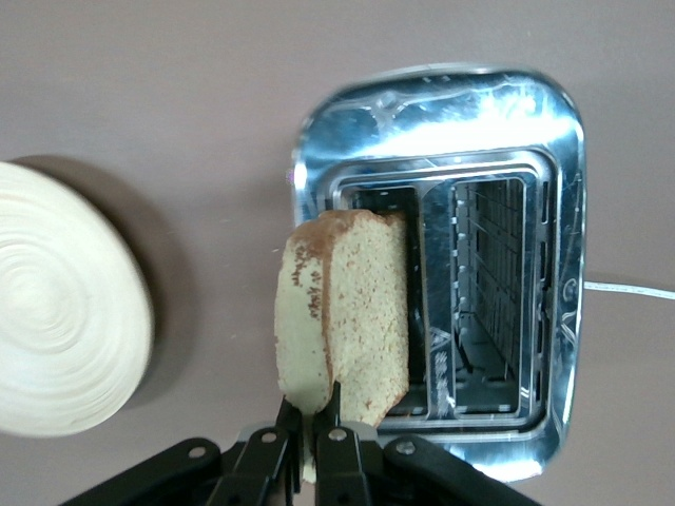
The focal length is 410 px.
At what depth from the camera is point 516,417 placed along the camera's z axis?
0.244 m

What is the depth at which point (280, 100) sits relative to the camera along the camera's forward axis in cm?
37.9

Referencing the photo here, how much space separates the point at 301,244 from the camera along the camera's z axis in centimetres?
14.8

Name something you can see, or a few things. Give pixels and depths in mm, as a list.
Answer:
- toaster (527,127): 198 mm
- toast (352,312): 164 mm

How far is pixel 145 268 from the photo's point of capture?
437 millimetres

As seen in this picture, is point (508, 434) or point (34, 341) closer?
point (508, 434)

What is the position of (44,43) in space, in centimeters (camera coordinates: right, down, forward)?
(-28.2, -20.2, 38.6)

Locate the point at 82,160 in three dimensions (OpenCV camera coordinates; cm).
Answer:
(-26.2, -9.6, 41.2)

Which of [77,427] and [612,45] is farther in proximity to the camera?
[77,427]

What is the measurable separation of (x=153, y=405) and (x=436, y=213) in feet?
1.412

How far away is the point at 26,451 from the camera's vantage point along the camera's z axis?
51.8cm

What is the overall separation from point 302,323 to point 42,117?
1.381 feet

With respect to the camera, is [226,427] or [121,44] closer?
[121,44]

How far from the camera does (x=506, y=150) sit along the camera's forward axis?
0.202 meters

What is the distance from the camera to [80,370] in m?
0.450

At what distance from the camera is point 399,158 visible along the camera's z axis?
0.679 ft

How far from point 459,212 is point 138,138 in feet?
1.032

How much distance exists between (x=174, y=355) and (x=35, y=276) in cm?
16.9
